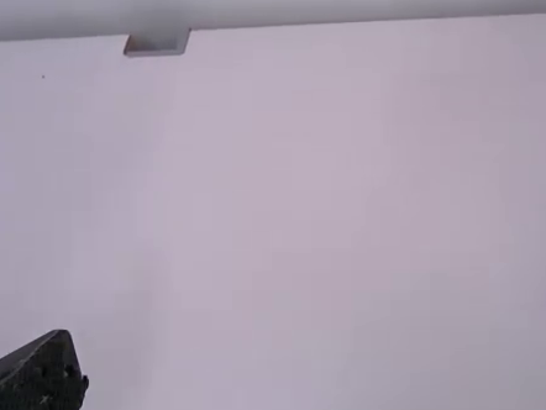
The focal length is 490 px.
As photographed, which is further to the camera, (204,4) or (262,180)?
(204,4)

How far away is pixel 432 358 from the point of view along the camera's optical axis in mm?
296

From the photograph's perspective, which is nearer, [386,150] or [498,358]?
[498,358]

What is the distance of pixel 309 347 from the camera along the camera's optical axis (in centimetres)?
31.6

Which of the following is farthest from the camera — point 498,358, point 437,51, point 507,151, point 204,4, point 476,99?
point 204,4

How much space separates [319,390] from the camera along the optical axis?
30.3 cm

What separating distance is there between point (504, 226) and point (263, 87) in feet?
0.751

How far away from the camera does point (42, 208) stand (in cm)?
41.4

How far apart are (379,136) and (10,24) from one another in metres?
0.422

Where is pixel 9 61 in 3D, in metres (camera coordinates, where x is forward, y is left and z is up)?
(0.511, 0.271, 0.149)

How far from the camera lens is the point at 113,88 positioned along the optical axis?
1.514 feet

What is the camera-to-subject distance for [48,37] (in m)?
0.542

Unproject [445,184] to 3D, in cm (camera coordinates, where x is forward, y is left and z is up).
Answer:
(34.5, -12.6, 1.5)

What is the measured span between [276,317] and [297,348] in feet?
0.081

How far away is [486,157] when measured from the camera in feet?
1.140

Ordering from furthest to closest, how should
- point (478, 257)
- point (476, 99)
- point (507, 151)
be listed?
point (476, 99) → point (507, 151) → point (478, 257)

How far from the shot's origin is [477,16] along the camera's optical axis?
1.348 feet

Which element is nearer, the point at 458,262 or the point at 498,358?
the point at 498,358

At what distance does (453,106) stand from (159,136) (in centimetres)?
24.6

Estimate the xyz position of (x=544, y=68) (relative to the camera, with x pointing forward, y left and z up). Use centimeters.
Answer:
(37.1, -22.1, 11.1)

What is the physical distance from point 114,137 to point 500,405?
0.358 metres

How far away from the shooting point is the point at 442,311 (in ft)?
1.006

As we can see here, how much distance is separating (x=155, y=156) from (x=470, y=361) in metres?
0.285
